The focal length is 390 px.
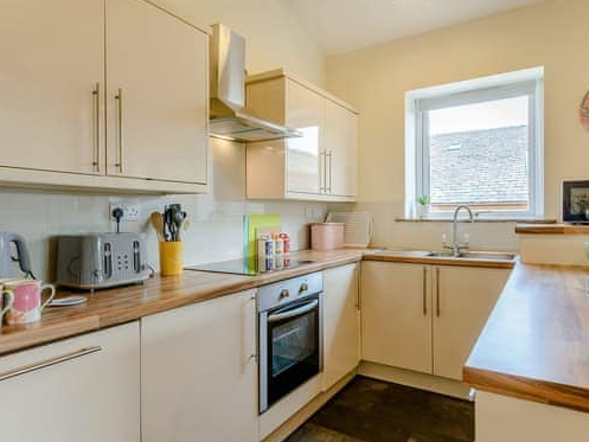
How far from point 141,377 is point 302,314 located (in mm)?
979

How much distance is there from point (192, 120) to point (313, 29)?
1.92 metres

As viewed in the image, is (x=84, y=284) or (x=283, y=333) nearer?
(x=84, y=284)

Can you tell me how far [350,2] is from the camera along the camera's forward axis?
9.45ft

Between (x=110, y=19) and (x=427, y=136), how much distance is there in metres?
2.57

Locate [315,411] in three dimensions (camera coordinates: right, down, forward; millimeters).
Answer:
(128, 1118, 2302)

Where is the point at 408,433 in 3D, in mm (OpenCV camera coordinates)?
(605, 1122, 2061)

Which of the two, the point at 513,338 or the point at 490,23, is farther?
the point at 490,23

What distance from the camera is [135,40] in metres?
1.52

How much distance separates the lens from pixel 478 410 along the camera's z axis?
2.39ft

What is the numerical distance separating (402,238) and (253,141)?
1469 mm

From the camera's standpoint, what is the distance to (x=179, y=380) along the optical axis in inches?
55.8

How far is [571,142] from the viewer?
98.6 inches

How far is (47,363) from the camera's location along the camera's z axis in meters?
1.04

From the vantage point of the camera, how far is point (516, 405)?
678mm

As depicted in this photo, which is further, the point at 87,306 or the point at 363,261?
the point at 363,261

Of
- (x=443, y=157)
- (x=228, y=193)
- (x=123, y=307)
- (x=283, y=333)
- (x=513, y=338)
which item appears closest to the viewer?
(x=513, y=338)

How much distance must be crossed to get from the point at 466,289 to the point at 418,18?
2.03 m

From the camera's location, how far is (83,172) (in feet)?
4.54

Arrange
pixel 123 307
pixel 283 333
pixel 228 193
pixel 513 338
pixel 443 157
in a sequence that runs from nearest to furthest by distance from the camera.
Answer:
pixel 513 338
pixel 123 307
pixel 283 333
pixel 228 193
pixel 443 157

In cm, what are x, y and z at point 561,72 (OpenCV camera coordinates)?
(179, -100, 253)

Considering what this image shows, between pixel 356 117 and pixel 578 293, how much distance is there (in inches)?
91.8

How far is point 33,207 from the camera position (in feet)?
5.02
